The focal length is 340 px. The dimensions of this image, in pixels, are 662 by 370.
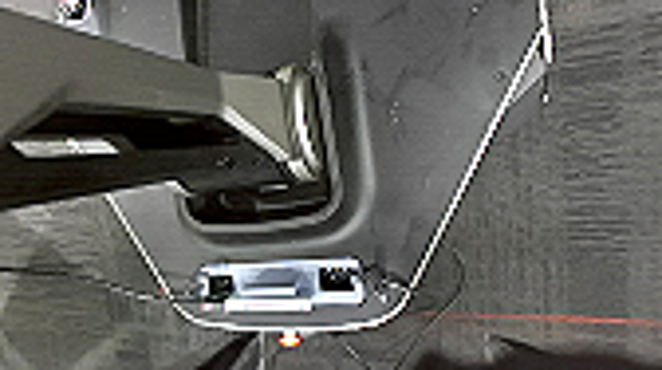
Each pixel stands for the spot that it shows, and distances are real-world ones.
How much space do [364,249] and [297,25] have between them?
0.977 feet

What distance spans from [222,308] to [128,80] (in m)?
0.36

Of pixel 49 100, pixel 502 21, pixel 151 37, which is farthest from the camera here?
pixel 151 37

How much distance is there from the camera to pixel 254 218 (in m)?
0.44

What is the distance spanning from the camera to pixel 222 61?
1.572ft

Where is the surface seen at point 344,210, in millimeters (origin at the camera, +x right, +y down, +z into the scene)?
(27, 26, 401)

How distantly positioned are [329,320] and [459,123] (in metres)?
0.27

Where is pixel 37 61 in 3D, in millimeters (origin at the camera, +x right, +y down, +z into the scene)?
(-112, -50, 134)

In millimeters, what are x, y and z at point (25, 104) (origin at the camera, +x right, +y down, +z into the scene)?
(-113, -32, 130)

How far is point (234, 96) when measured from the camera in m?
0.26

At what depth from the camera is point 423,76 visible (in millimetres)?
372

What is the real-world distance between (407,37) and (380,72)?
0.05 meters

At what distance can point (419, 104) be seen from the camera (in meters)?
0.37

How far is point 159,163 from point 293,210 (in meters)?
0.24

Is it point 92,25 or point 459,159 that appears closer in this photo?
point 459,159

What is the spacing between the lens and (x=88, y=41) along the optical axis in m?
0.15

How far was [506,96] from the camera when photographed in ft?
1.14

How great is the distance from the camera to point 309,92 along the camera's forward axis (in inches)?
13.98

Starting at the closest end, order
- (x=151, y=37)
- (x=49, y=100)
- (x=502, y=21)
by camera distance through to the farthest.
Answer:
1. (x=49, y=100)
2. (x=502, y=21)
3. (x=151, y=37)

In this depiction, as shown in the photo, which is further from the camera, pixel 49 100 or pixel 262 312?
pixel 262 312

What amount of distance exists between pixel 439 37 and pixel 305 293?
32.4 centimetres

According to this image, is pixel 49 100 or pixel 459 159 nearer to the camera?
pixel 49 100

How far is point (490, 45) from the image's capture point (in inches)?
13.86
